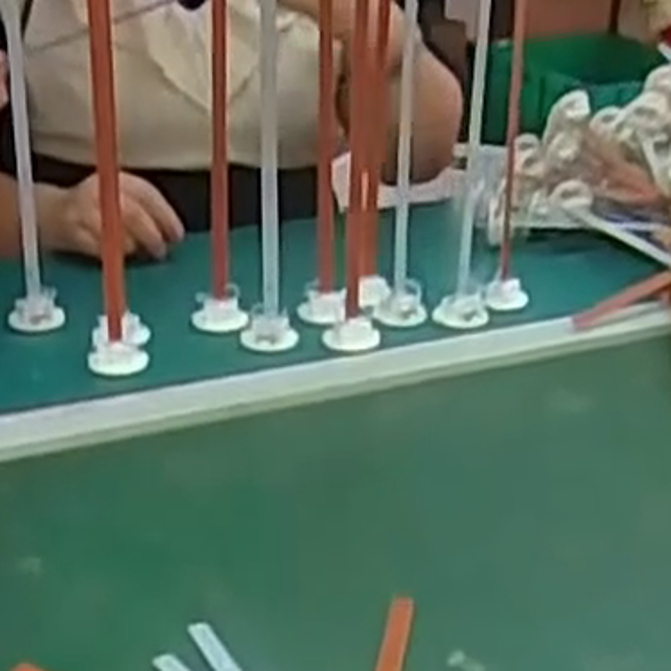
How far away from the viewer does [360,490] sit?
0.721 m

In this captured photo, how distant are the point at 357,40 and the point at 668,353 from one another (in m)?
0.484

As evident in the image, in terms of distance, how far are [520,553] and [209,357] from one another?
0.309 metres

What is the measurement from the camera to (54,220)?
1085mm

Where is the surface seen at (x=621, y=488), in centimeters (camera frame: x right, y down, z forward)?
(15.9, 8.6, 74.8)

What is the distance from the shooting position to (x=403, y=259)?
3.170 ft

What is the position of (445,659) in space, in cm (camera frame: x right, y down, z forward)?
(5.0, 14.7, 59.9)

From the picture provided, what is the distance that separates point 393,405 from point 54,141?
0.515 meters

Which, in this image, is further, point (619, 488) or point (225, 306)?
point (225, 306)

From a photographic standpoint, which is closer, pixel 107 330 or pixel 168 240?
pixel 107 330

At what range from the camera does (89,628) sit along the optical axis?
0.613 m

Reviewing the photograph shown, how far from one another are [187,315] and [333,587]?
37.8 centimetres

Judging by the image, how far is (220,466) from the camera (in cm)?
74.1

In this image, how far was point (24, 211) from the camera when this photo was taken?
92.0 centimetres

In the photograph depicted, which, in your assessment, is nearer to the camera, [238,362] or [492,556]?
[492,556]

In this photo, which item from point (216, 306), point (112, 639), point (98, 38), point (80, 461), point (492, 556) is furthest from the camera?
point (216, 306)

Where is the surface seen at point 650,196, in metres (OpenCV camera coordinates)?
(0.267, -0.116, 1.165)

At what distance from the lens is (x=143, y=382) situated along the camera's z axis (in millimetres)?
878

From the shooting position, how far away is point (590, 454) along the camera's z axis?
780mm

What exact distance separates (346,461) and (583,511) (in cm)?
13.2

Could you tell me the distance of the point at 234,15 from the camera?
121.3cm

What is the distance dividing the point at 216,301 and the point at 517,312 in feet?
0.724

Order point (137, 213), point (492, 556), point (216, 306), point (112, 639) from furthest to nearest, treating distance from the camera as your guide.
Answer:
1. point (137, 213)
2. point (216, 306)
3. point (492, 556)
4. point (112, 639)
